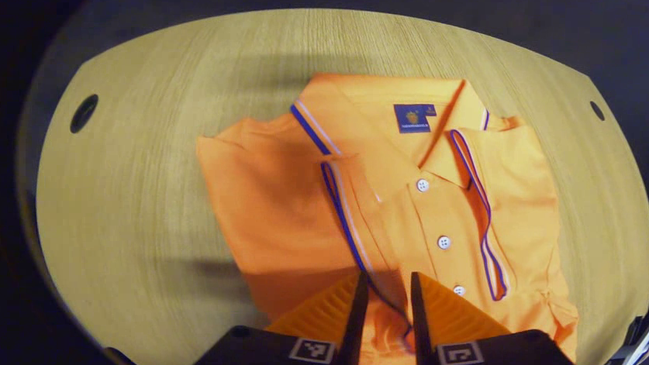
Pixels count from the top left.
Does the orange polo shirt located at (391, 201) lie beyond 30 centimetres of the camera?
No

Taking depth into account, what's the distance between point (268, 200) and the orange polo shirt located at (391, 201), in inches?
Approximately 3.2 inches

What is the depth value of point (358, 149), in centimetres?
Approximately 16.8 centimetres

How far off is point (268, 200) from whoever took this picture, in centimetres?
Approximately 15.8 centimetres

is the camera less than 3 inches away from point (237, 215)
No

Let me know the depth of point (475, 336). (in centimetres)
Approximately 6.2 centimetres

